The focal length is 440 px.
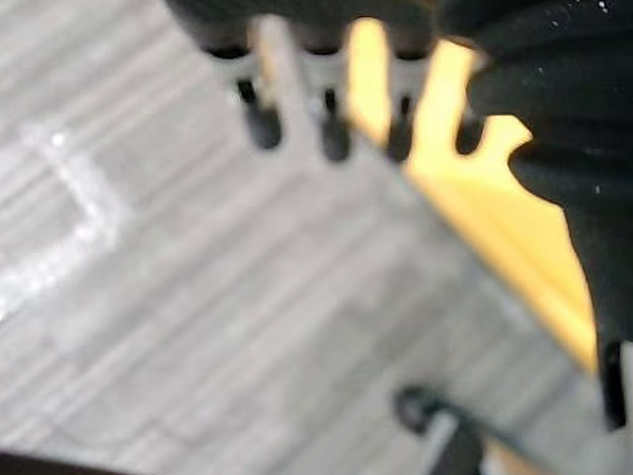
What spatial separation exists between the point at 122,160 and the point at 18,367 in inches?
12.86

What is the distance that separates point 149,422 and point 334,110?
0.579 m

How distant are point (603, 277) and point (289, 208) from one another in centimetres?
59.0

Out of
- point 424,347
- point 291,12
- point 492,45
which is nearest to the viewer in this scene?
point 492,45

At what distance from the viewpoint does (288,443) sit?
0.576m

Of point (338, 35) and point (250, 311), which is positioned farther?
point (250, 311)

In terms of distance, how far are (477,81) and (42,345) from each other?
73.2cm

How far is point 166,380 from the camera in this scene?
613 millimetres

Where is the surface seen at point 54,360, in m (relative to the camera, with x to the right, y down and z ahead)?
(-0.363, 0.171, 0.637)

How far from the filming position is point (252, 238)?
2.111 feet

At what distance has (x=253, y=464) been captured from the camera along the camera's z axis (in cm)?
57.6

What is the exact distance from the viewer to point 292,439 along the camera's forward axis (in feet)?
1.894

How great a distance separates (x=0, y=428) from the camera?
0.617 m

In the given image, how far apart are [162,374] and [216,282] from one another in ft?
0.468

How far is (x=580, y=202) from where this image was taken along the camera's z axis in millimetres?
60

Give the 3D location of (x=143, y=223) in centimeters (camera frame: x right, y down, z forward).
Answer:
(-25.7, -2.2, 67.8)

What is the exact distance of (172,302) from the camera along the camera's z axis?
639 mm

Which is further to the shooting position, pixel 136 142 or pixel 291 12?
pixel 136 142

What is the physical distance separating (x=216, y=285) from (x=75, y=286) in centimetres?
20.7

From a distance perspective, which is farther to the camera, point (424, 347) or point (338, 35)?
point (424, 347)

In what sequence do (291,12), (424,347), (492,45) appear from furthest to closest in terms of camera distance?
(424,347) > (291,12) > (492,45)

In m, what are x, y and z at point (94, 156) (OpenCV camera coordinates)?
(-0.341, -0.125, 0.708)

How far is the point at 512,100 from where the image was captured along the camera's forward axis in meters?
0.060
